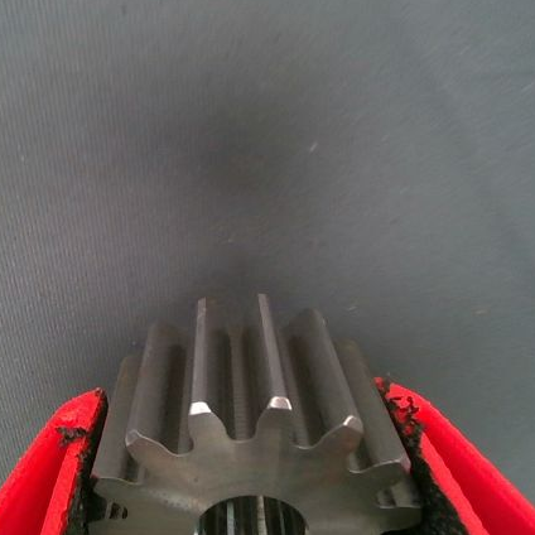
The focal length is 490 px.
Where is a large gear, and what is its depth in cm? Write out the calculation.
Position in the image: (254, 459)
Opposite edges: (102, 437), (398, 437)
Apparent span = 398 - 102 = 296 px
Real span ~ 4.4 cm
Depth = focal length * real span / apparent span = 490 * 4.4 / 296 = 7.3 cm
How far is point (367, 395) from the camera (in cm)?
7.7
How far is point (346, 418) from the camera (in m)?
0.065
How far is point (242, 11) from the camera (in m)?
0.116
